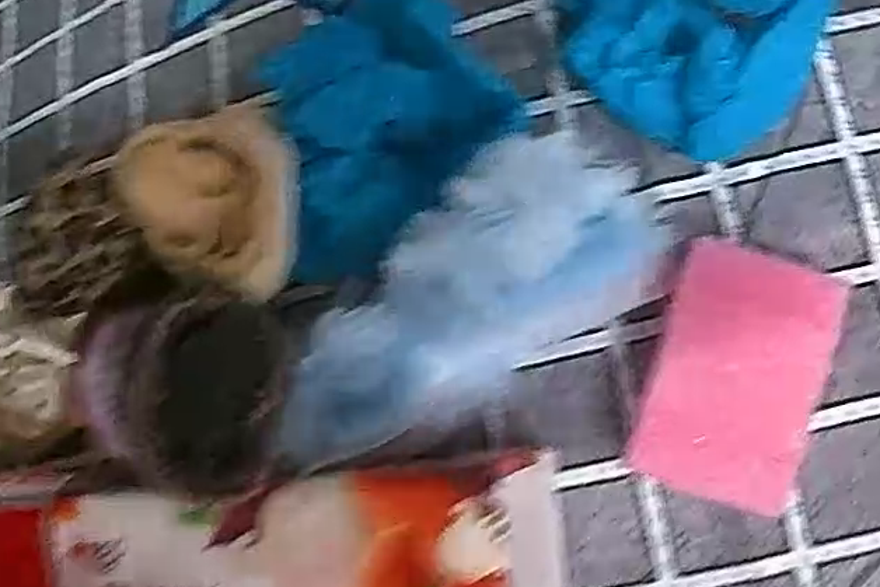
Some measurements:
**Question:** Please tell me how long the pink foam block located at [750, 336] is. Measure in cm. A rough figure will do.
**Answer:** 7

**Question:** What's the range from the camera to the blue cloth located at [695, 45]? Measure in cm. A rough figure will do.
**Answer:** 22

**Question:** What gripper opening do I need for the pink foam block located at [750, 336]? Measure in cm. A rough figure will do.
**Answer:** 4

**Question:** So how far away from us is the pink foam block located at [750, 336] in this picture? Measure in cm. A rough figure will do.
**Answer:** 23

